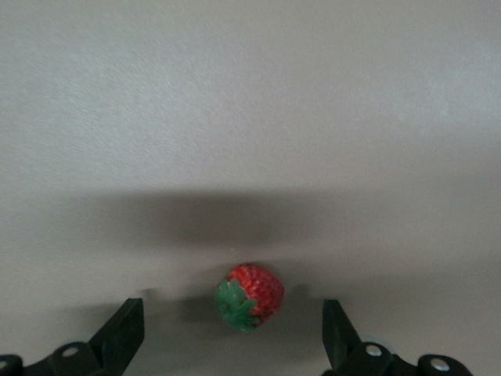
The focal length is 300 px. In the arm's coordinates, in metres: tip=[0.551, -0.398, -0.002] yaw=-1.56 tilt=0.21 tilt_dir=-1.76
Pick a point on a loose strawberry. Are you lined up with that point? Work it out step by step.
Loose strawberry: at (250, 296)
Where the gripper would land: (233, 306)
Error right in the image ≈ 0.006 m
Error up in the image ≈ 0.013 m
Image right, in the arm's axes = (cos(yaw), sin(yaw)) = (cos(-1.56), sin(-1.56)) = (0.011, -1.000)
Image up, in the arm's axes = (-sin(yaw), cos(yaw)) = (1.000, 0.011)
Move = error right · image right + error up · image up = 0.006 · (0.011, -1.000) + 0.013 · (1.000, 0.011) = (0.013, -0.006) m
Target = tip + move = (0.551, -0.398) + (0.013, -0.006) = (0.564, -0.404) m
Distance to move = √(0.013² + (-0.006)²) = 0.014 m
Lined up (within 0.02 m)? 0.014 < 0.02, so yes
